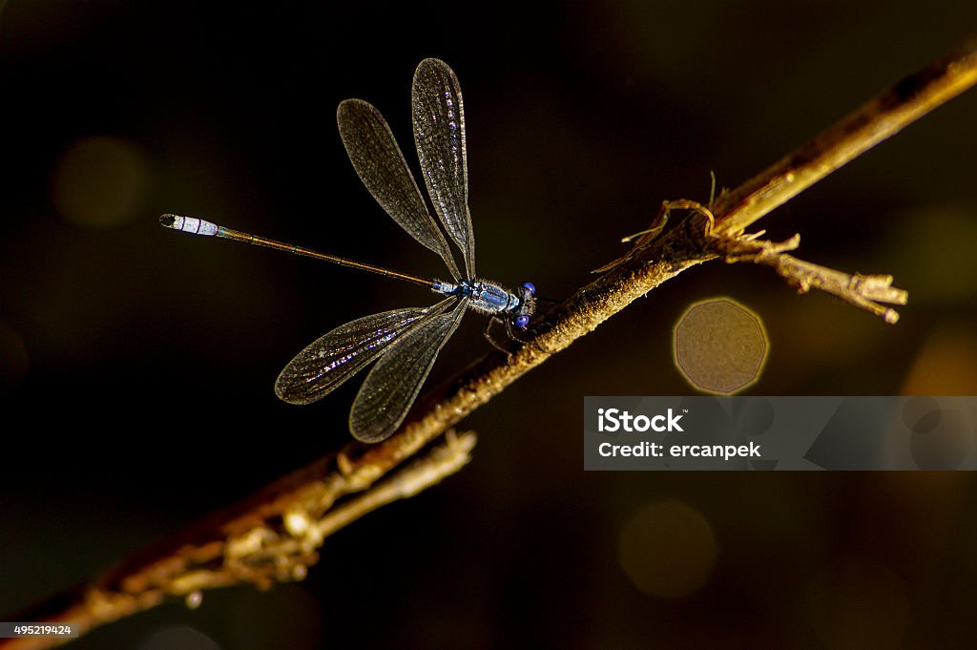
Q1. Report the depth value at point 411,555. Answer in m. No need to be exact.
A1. about 0.09 m

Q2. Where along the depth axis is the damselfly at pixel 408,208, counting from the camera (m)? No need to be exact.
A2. about 0.07 m

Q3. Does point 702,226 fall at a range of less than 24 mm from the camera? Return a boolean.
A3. false

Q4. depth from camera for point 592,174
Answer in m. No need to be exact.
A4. about 0.08 m

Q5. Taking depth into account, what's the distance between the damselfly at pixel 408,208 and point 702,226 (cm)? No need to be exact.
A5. about 4 cm

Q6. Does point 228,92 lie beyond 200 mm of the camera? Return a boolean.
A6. false

